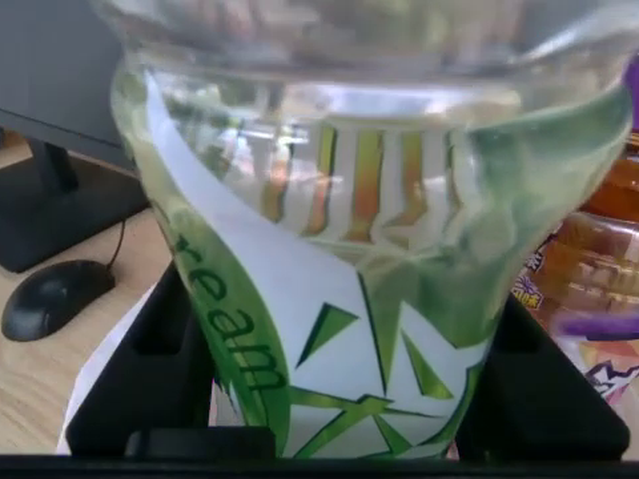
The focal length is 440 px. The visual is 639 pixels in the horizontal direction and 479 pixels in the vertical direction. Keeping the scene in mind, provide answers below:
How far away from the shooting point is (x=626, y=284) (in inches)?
5.33

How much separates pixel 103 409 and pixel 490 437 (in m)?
0.07

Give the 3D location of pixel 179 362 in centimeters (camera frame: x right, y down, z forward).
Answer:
(-2.5, 2.2, 7.6)

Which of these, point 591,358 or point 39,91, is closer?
point 591,358

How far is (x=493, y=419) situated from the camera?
0.08m

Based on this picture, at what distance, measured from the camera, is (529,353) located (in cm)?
8.4

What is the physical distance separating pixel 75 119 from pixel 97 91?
3.8 cm

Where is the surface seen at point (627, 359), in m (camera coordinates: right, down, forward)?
(0.099, 0.039, 0.146)

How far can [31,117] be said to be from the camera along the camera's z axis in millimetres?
371

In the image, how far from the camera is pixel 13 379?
0.918 feet

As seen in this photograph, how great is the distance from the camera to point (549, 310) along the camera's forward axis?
0.15 meters

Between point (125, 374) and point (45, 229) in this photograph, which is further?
point (45, 229)

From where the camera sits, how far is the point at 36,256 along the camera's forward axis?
0.39 m

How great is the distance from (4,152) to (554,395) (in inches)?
29.20

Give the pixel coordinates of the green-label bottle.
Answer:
[372, 306]

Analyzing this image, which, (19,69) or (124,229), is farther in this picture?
(124,229)

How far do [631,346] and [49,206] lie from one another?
1.671ft

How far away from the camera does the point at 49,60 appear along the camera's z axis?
341mm
